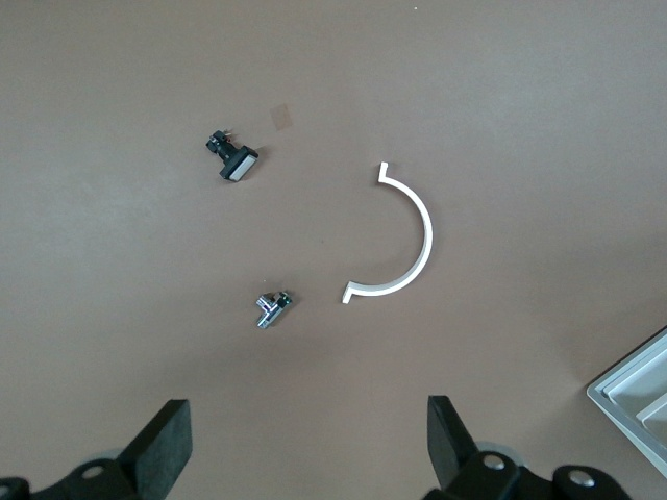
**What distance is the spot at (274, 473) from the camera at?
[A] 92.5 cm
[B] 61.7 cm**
B

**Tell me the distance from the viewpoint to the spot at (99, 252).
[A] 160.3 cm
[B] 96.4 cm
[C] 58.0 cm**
C

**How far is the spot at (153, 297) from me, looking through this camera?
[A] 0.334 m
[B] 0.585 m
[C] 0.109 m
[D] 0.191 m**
B

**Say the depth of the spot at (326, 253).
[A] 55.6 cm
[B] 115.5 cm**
A

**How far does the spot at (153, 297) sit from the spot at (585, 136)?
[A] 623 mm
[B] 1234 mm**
A

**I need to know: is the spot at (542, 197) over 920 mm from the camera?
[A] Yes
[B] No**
B

